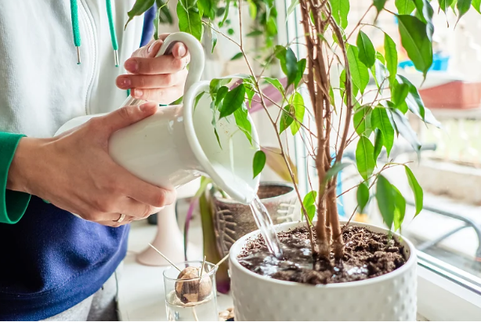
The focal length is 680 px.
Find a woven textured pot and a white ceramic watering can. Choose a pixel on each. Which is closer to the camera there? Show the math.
Woven textured pot: at (243, 216), depth ≈ 99.2 cm
White ceramic watering can: at (186, 139), depth ≈ 64.0 cm
Compare the depths: 64.0 < 99.2
Closer: white ceramic watering can
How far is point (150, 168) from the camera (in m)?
0.67
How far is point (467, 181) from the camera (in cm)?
94.2
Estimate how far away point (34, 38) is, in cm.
86.9
